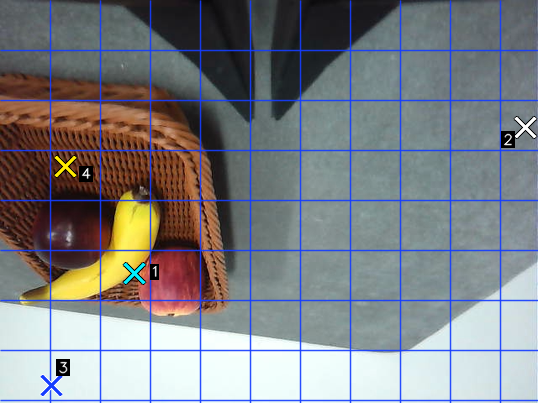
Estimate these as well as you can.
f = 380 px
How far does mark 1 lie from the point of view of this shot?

435 millimeters

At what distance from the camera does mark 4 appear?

326 millimeters

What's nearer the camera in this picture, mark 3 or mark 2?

mark 2

